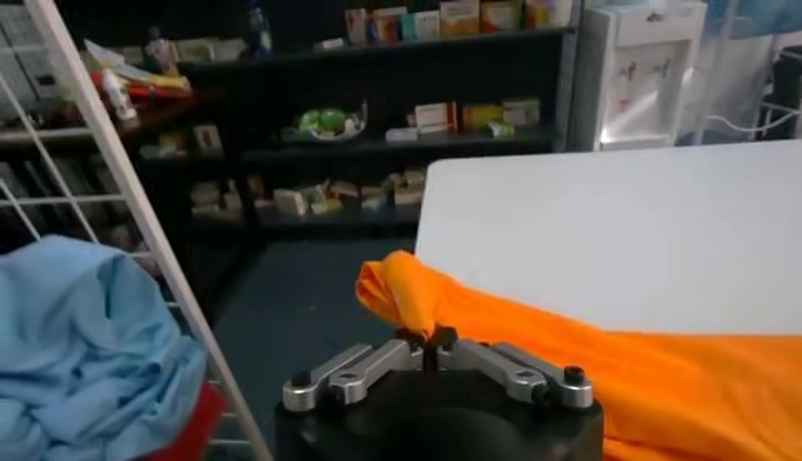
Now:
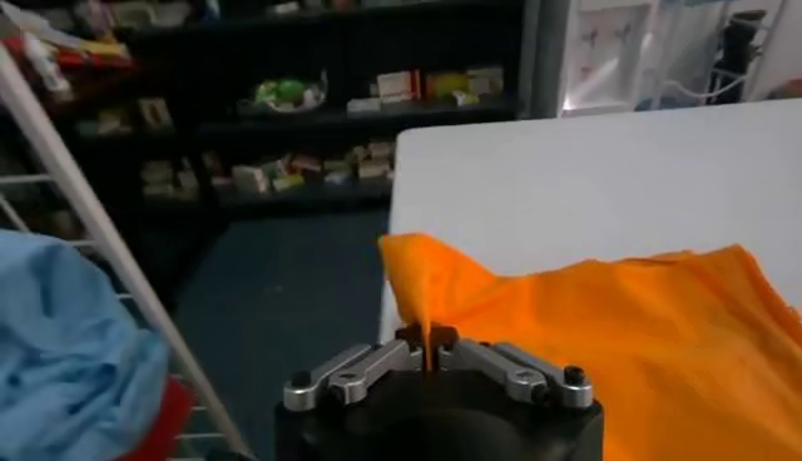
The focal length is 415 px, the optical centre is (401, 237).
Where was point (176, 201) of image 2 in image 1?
[221, 220]
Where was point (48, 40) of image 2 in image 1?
[122, 74]
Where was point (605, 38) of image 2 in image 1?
[644, 72]
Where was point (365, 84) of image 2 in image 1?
[404, 115]
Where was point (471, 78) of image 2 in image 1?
[507, 110]
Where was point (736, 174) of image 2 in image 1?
[765, 212]
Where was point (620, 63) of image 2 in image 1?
[660, 97]
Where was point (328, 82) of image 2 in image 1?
[368, 112]
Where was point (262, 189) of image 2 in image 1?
[301, 212]
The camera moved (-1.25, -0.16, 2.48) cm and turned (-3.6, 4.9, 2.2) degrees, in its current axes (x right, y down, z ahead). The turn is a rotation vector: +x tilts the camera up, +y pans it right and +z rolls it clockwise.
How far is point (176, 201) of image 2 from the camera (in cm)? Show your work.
In image 1: (221, 220)
Lens distortion: small
Without the rotation = (221, 220) rotated by (3.6, -4.9, -2.2) degrees = (175, 200)
Parallax in x = 175 − 176 = -1 px, too small to triangulate
Depth by eye ≈ 188.8 cm
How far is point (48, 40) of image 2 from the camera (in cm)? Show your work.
In image 1: (122, 74)
Lens distortion: small
Without the rotation = (122, 74) rotated by (3.6, -4.9, -2.2) degrees = (51, 44)
Parallax in y = 44 − 40 = 4 px, too small to triangulate
Depth by eye ≈ 122.5 cm
